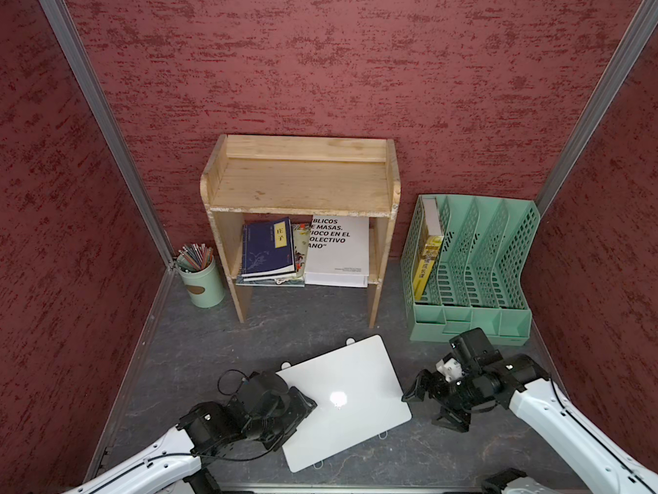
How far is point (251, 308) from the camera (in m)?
1.102
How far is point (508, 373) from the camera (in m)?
0.556
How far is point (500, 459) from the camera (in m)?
0.831
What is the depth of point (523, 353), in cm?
101.2
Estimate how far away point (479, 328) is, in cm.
65.2
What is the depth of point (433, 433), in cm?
86.4
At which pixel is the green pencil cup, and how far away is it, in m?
(209, 293), 1.063 m
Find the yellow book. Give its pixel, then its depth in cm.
(420, 286), 106.1 cm
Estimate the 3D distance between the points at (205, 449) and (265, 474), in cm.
35.2
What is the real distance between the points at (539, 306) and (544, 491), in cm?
67.2
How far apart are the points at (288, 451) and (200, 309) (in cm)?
53.4
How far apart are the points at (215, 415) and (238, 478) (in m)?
0.336
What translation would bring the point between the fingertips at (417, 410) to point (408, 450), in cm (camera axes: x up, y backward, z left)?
-11.6, -6.8, 0.3
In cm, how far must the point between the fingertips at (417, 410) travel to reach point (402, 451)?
13.7
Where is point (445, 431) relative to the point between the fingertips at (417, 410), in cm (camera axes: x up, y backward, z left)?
-8.4, -9.7, -9.5
